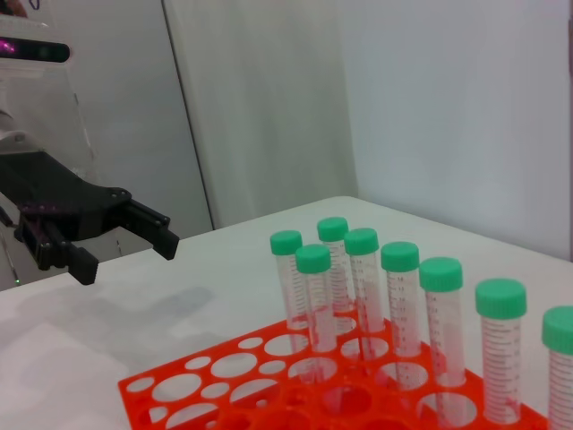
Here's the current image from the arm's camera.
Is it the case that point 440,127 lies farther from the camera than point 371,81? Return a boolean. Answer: False
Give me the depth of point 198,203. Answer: Approx. 1976 millimeters
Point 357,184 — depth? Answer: Approx. 902 millimeters
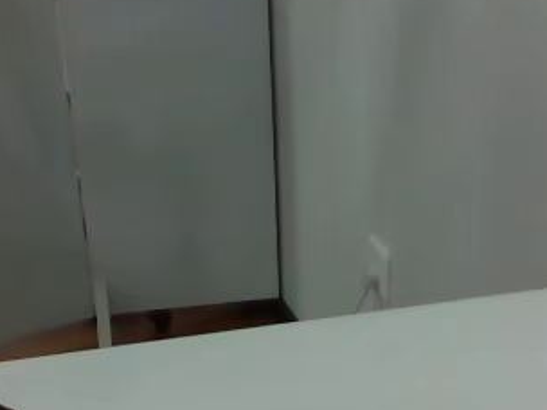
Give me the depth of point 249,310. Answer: Approx. 1832 millimeters
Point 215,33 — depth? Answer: Approx. 1653 millimeters
